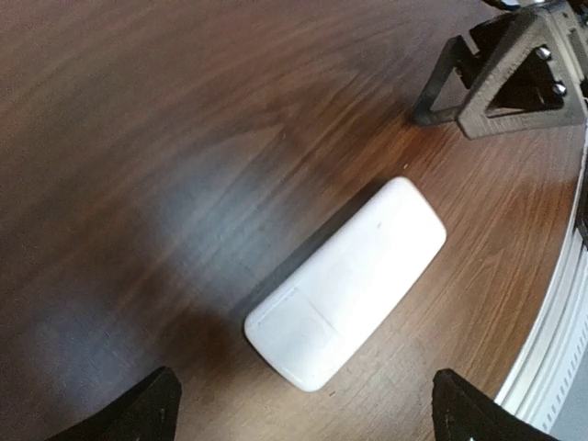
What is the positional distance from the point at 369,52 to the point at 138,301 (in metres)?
0.245

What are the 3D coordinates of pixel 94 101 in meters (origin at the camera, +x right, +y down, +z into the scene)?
(-0.132, -0.082, 0.155)

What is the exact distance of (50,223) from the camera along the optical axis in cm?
13.6

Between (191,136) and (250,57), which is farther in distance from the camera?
(250,57)

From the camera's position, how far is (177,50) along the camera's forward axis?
17.7 centimetres

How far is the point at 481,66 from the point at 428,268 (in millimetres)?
157

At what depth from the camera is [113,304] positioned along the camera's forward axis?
0.460 ft

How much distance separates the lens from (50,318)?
127 mm

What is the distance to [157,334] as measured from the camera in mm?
144

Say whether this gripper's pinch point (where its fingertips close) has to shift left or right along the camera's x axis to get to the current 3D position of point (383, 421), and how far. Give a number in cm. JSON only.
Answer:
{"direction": "right", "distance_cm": 5.2}

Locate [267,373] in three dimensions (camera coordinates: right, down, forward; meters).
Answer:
(-0.019, 0.078, 0.156)

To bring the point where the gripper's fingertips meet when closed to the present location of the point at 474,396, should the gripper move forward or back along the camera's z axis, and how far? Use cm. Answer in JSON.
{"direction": "back", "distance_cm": 2.4}

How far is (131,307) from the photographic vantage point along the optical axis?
0.143m

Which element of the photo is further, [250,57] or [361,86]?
[361,86]

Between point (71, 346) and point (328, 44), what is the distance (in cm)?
26.8

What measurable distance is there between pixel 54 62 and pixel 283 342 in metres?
0.242

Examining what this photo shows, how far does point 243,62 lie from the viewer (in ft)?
0.617

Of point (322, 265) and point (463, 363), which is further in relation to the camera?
point (463, 363)

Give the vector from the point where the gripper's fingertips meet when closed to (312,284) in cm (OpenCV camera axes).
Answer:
(0.5, -2.6, 6.1)

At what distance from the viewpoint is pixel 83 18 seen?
160mm

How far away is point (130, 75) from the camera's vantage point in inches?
6.48

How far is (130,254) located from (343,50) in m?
0.209

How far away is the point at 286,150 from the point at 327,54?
0.093m

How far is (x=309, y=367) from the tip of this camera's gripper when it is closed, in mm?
56

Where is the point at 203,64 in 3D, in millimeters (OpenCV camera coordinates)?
(-66, -110, 180)

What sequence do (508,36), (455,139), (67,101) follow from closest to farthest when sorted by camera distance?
(508,36) < (67,101) < (455,139)

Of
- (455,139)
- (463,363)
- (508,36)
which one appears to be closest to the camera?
(508,36)
